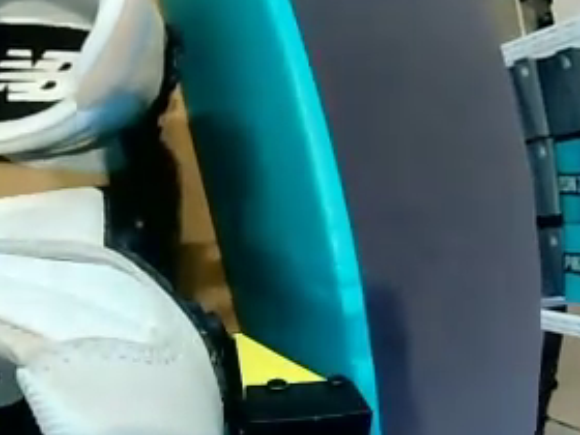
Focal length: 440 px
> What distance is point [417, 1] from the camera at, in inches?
13.1
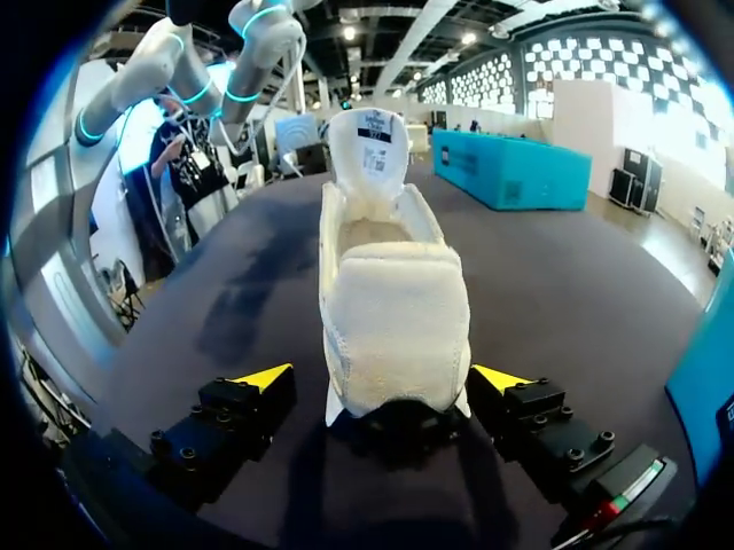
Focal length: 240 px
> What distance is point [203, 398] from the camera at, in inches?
2.4
